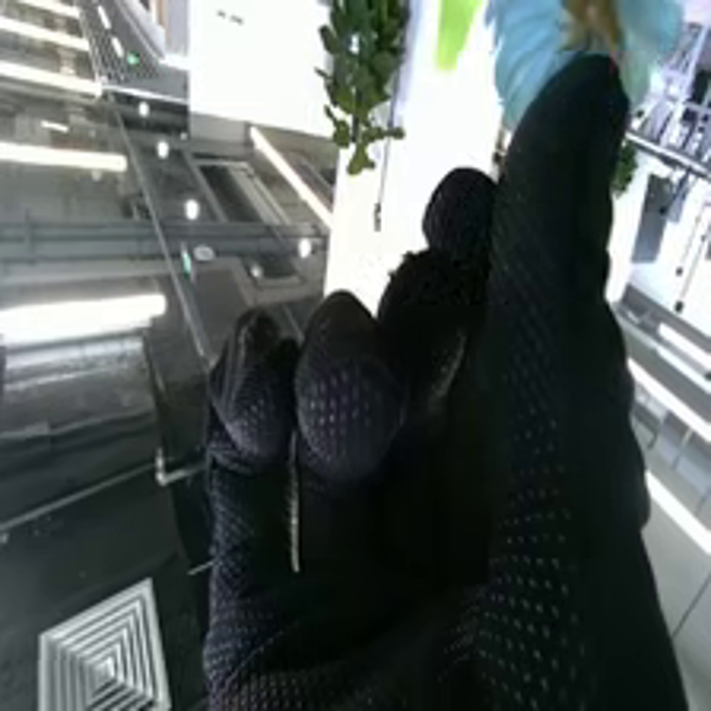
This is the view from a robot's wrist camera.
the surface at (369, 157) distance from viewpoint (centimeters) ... 243.8
